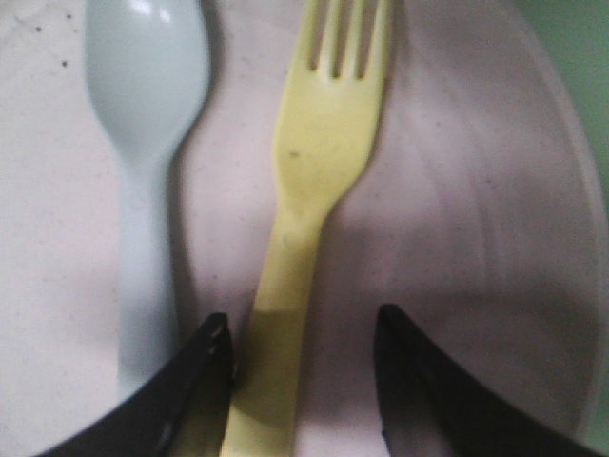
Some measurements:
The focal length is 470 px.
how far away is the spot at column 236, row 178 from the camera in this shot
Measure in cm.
12.4 centimeters
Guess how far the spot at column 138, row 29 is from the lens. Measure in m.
0.114 meters
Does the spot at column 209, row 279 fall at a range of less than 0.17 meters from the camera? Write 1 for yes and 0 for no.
1
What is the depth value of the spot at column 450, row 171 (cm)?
11.8 centimeters
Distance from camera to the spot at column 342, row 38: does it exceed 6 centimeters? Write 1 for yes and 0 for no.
1
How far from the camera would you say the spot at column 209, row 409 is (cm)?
8.7 centimeters
